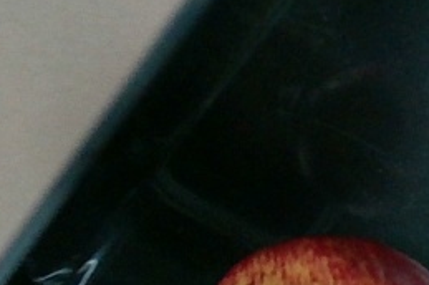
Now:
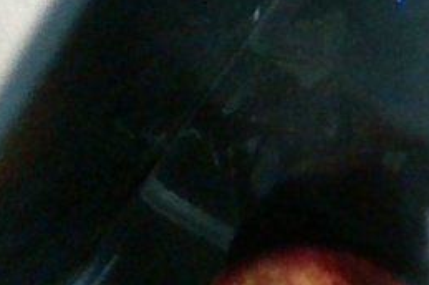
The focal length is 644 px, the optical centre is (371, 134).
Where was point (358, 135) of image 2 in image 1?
[359, 91]
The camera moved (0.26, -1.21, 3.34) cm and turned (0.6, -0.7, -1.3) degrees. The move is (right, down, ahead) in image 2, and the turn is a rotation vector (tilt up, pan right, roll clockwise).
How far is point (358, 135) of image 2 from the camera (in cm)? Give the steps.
In image 1: (359, 91)
Lens distortion: small
With the camera's turn undone = (359, 91) rotated by (-0.6, 0.7, 1.3) degrees = (368, 98)
Parallax in y = 98 - 135 = -37 px
Pixels from centre = 98 - 134 = -36 px
Depth = (focal length * move down - pixels from centre * move ahead) / parallax = (644 * (-1.21) - (-36) * 3.34) / (-37) = (-779.24 - (-120.24)) / (-37) = -659 / (-37) = 17.8 cm
